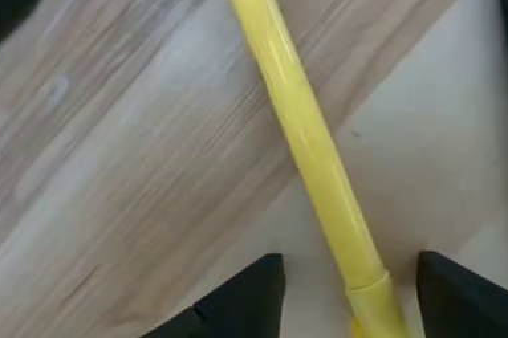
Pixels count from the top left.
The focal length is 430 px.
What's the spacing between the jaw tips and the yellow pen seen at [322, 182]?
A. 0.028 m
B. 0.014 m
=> A
